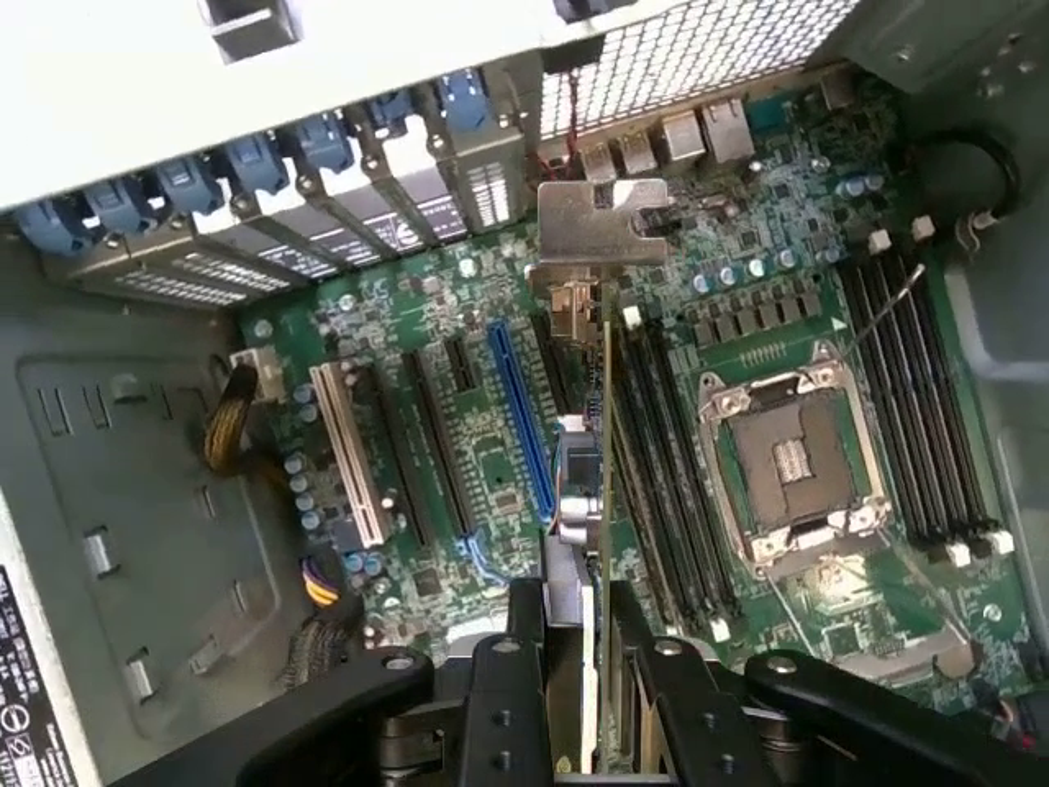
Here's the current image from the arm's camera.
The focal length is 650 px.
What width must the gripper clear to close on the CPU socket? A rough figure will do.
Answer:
about 8 centimetres
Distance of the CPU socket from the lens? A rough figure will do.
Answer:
about 30 centimetres
